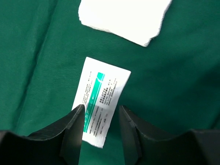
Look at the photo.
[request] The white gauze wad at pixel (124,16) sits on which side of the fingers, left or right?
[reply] right
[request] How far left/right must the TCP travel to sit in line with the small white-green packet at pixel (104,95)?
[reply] right 6 millimetres
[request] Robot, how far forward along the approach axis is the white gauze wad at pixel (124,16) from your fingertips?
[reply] ~51 millimetres
